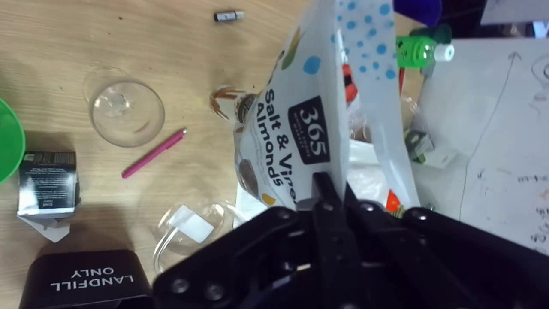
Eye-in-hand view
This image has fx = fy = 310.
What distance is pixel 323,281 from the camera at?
7.7cm
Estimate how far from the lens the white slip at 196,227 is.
66.9cm
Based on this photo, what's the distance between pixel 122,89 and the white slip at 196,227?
39.6cm
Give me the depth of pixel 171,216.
63.3cm
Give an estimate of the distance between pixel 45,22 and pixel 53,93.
10.0cm
